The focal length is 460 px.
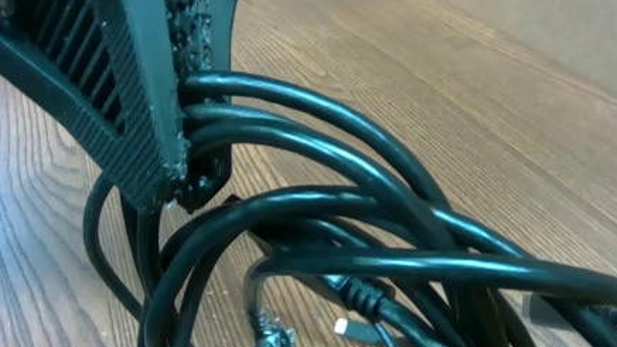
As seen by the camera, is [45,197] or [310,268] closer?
[310,268]

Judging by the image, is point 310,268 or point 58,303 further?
point 58,303

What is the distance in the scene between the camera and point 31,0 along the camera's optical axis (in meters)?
0.110

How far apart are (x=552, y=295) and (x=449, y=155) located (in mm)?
365

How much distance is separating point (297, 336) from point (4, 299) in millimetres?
220

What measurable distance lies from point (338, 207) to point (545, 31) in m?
0.570

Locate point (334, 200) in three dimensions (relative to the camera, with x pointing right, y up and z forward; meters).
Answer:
(0.005, -0.005, 0.091)

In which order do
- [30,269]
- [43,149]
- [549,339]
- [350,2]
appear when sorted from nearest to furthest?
1. [549,339]
2. [30,269]
3. [43,149]
4. [350,2]

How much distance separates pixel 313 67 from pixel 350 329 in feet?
1.176

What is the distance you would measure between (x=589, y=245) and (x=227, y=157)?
34.1 centimetres

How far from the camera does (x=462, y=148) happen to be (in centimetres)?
43.6

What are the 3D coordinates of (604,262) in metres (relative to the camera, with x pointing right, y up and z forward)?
(0.223, -0.067, 0.323)

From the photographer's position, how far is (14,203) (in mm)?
432

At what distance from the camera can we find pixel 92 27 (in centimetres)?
9.8

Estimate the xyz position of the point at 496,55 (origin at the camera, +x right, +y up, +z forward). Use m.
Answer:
(0.236, 0.147, 0.562)

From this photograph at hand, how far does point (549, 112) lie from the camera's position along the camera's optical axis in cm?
46.7

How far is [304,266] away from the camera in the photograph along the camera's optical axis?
9.4cm

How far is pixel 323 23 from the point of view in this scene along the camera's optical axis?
0.667 m

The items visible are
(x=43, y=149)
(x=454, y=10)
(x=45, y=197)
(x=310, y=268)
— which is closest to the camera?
(x=310, y=268)

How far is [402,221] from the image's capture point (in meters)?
0.087

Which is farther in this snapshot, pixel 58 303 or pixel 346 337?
pixel 58 303

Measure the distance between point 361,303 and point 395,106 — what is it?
42.4 cm

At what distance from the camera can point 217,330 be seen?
315mm
